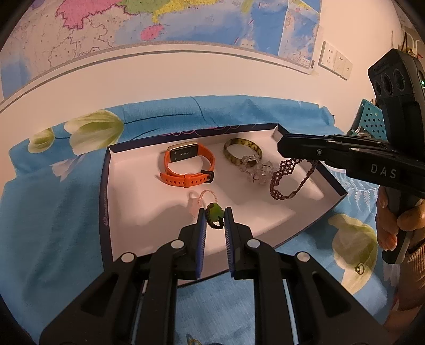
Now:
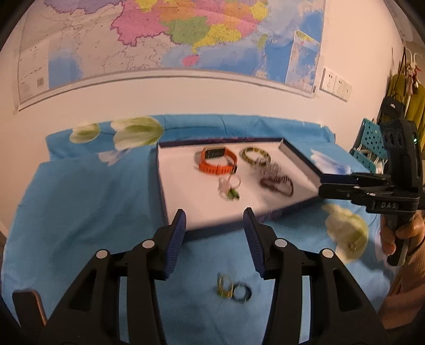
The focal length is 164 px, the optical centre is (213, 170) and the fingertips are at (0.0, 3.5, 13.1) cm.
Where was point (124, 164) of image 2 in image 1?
[75, 179]
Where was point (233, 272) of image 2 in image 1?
[207, 332]
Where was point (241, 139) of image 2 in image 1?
[222, 129]
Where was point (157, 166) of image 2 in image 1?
[106, 180]
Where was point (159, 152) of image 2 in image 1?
[111, 159]
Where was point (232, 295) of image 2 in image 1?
out of view
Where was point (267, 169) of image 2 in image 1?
[258, 172]
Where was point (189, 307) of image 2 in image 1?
out of view
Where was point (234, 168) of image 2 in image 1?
[210, 176]
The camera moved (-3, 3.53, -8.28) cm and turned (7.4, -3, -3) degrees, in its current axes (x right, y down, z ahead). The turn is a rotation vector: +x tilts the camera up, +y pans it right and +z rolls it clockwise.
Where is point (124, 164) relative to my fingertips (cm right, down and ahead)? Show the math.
Same point in image 1: (75, 179)
Lens distortion: too large to triangulate
Depth by eye ~ 25.8 cm
Right of the camera ~ -15.8 cm
Down from the camera ~ -1.1 cm
Offset = (right, down, depth) - fingertips = (-15.8, -1.1, 25.8) - (0.0, 3.5, 13.1) = (-15.8, -4.6, 12.7) cm
Between the fingers? no
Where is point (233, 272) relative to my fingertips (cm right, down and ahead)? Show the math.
Same point in image 1: (207, 332)
Lens distortion: too large to triangulate
Depth by eye ~ 15.1 cm
Right of the camera ~ 2.1 cm
Down from the camera ~ 10.9 cm
Offset = (right, down, depth) - fingertips = (2.1, 10.9, 15.1) - (0.0, 3.5, 13.1) = (2.1, 7.4, 2.0) cm
Between the fingers? no
